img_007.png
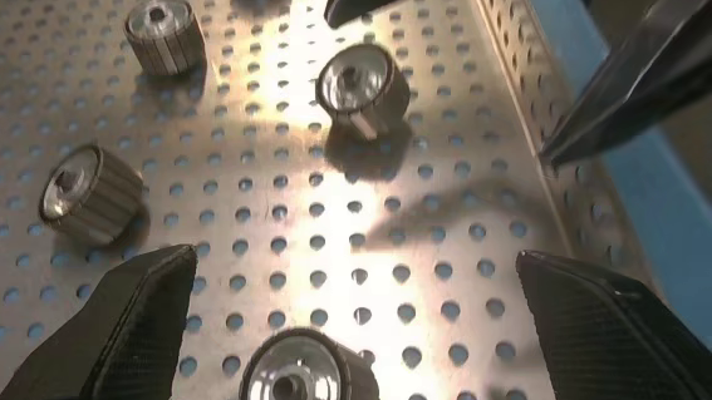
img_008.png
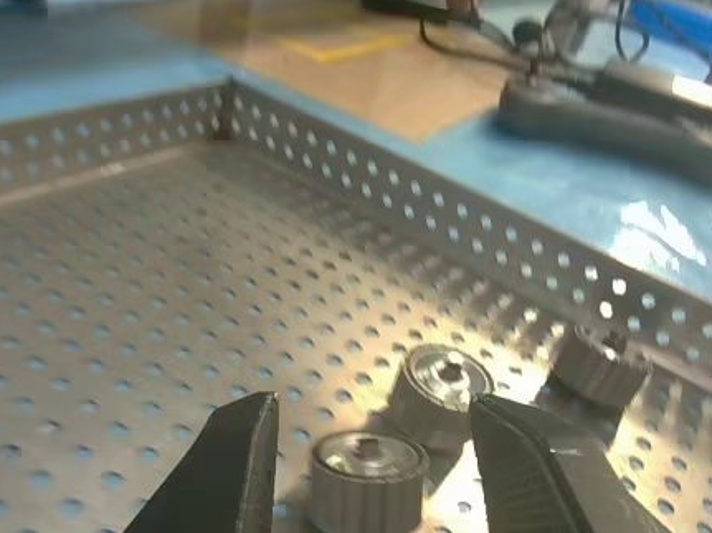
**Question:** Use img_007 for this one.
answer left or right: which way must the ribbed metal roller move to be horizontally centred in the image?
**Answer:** right

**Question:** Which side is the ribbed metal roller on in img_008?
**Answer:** right

